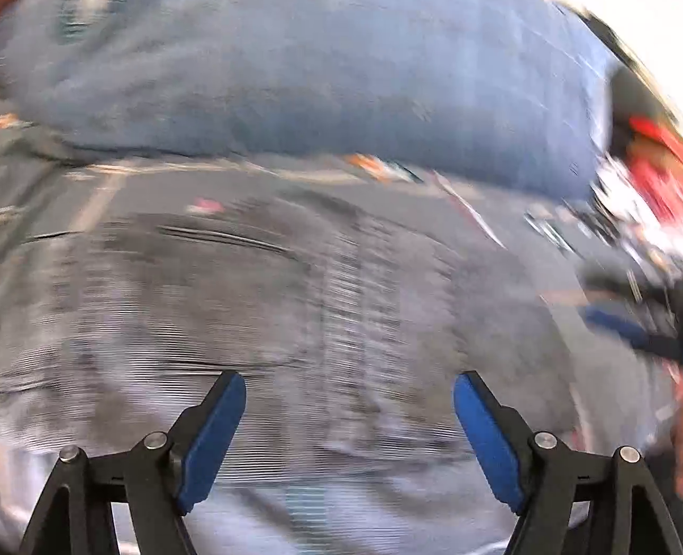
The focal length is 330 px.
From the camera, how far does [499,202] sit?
433 mm

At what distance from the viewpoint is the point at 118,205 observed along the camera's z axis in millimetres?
280

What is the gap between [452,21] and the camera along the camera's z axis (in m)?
0.354

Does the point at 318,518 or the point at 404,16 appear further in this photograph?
the point at 404,16

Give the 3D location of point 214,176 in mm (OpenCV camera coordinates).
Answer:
(-150, -119, 350)

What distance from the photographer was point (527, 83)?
1.355ft

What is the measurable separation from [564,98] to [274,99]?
517mm

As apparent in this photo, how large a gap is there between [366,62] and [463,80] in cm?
15.4

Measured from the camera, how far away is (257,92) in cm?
38.2

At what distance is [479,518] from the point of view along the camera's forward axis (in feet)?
0.465

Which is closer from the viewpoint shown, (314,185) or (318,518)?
(318,518)

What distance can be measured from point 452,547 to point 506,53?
609 millimetres

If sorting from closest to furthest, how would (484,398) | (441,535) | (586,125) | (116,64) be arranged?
(484,398) < (441,535) < (116,64) < (586,125)

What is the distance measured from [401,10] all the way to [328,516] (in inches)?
21.91

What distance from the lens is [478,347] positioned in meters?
0.228

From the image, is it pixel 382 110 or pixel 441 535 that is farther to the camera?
pixel 382 110

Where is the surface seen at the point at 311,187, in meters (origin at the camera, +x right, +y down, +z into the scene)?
(-0.033, -0.100, 0.351)

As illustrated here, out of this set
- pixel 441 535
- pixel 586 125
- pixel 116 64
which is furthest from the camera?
pixel 586 125

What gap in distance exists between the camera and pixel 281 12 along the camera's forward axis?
1.068ft

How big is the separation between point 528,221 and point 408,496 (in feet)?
1.335

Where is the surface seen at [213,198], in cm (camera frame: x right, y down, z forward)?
(-13.2, -8.1, 31.0)

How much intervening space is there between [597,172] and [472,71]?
420 millimetres

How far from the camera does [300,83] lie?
0.386 m
